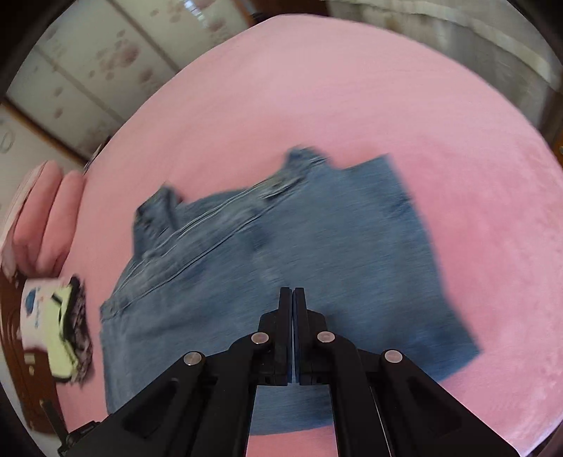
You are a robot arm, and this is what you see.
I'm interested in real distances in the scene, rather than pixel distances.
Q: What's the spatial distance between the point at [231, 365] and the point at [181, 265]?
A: 227 millimeters
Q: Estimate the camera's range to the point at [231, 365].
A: 65 millimeters
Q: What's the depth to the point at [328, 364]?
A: 71 millimeters
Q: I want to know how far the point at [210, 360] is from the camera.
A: 69 millimeters
